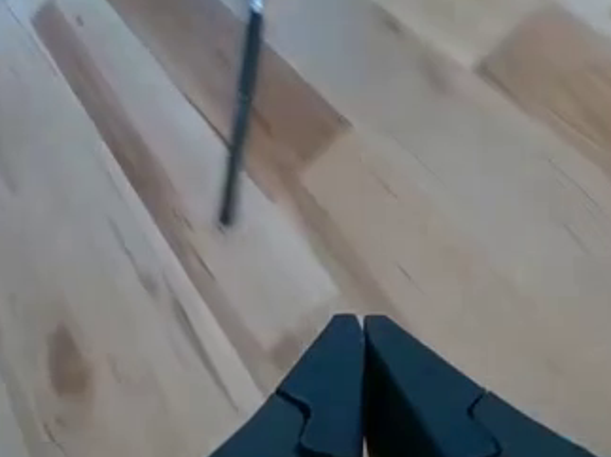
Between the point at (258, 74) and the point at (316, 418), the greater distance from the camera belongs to the point at (258, 74).
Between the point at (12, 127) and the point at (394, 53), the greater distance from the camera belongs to the point at (12, 127).
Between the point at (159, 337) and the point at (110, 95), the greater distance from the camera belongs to the point at (110, 95).
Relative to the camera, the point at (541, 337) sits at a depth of 18 centimetres.
